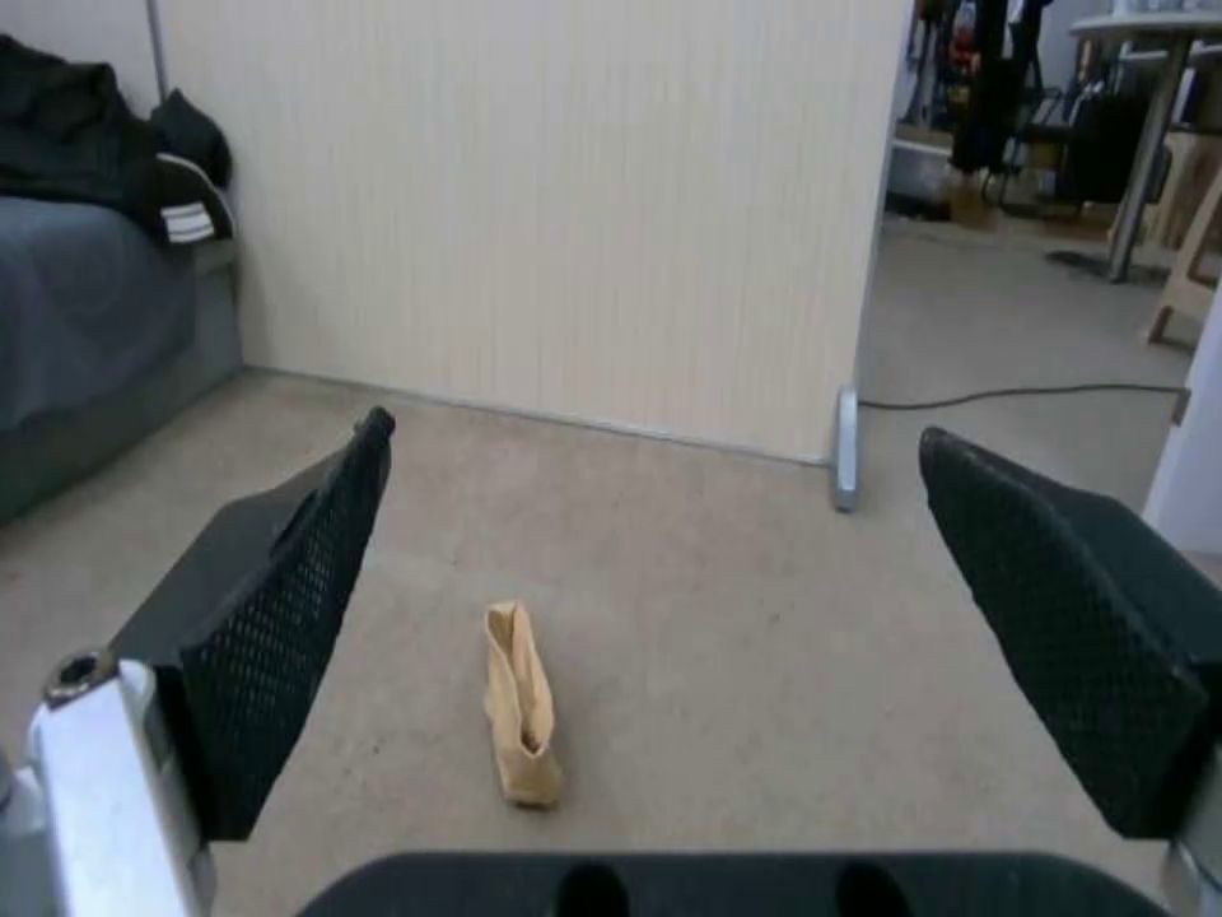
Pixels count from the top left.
The physical width of the wrapper at 519,706 comes out to 6.9cm.
Relative to the camera, the wrapper at 519,706 sits at a depth of 58.2cm.
